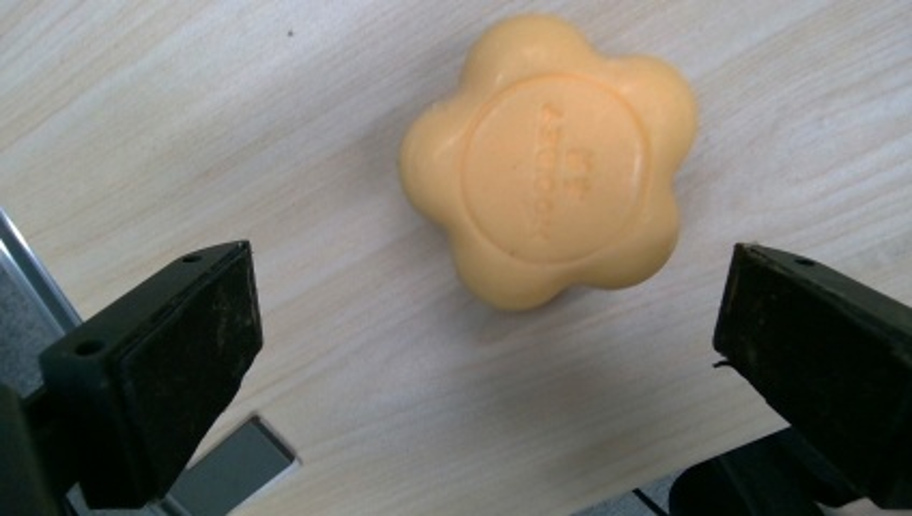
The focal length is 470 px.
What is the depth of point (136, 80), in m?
0.134
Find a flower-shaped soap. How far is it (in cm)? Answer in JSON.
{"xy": [543, 155], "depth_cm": 9.5}
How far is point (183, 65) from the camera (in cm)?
13.2
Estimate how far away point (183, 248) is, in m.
0.144
